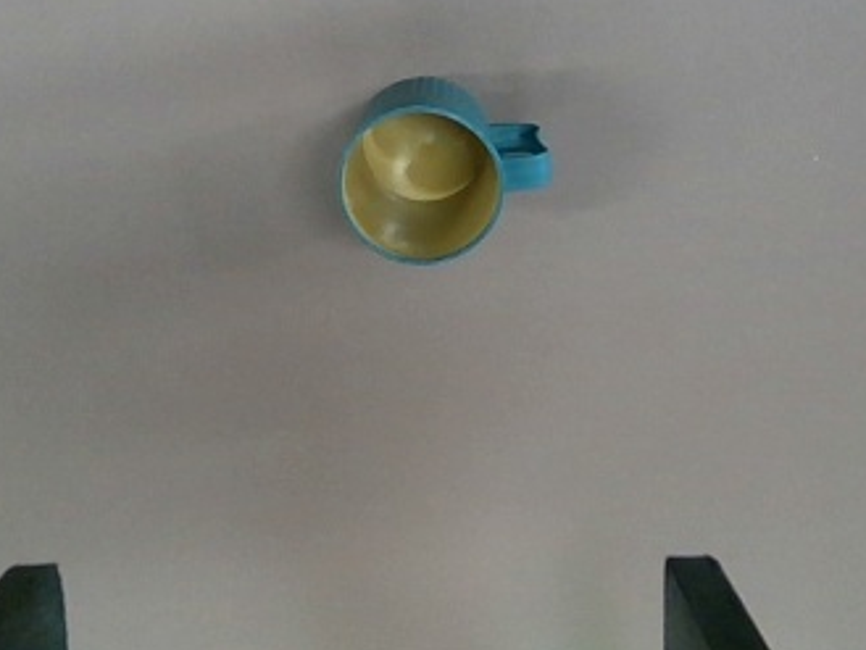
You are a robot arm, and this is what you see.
Is the cup @ (430, 169) sitting left or right of the fingertips?
[A] left
[B] right
-> B
How much does the wrist need to advance for the fingertips to be even with the cup @ (430, 169)?
[A] 0.222 metres
[B] 0.435 metres
-> B
From the end effector's own viewpoint, up or down to point at the cup @ (430, 169)?
[A] down
[B] up
-> B
